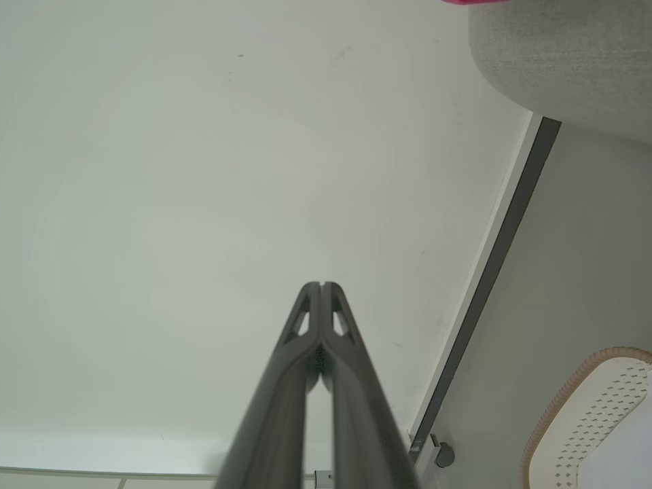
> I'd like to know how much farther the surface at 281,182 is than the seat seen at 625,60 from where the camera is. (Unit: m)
Just about 0.462 metres.
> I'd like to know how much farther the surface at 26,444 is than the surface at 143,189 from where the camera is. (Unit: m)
Just about 0.310 metres.
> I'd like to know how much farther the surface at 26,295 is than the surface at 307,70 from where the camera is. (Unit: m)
Just about 0.149 metres.
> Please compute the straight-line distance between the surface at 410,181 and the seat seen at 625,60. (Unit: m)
Approximately 0.476 metres.
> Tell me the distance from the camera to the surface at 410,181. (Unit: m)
About 0.663 metres.
